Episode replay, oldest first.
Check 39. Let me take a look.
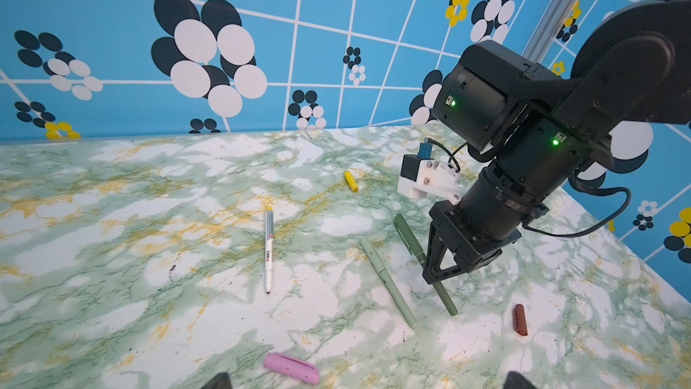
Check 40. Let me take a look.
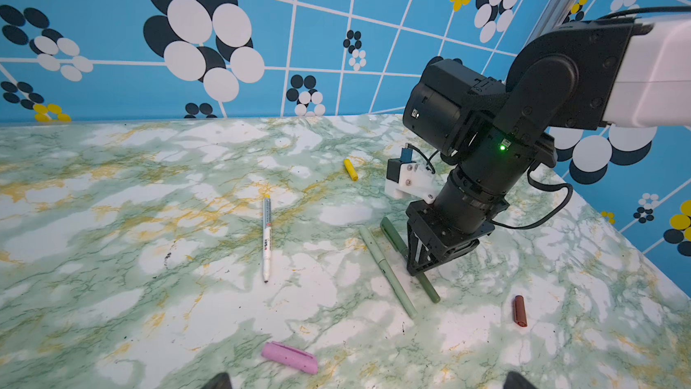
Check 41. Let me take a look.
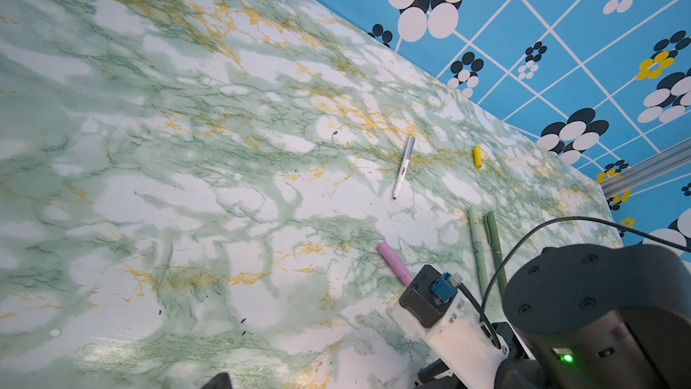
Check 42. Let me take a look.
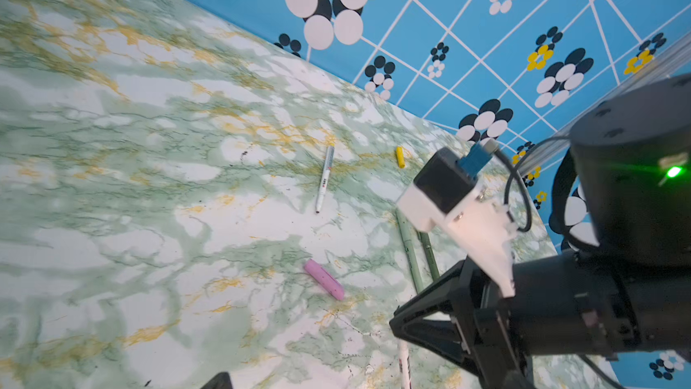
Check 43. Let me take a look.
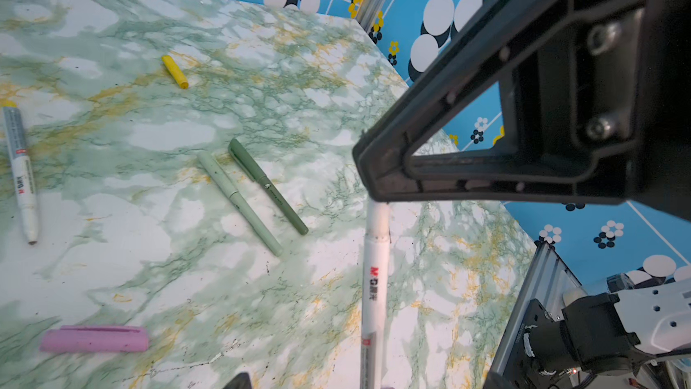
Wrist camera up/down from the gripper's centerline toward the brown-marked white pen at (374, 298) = Up.
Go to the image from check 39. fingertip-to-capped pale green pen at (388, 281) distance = 10.9 inches.
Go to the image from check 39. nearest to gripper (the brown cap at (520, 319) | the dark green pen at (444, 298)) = The dark green pen.
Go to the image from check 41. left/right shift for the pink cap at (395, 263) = 1.5 inches right.
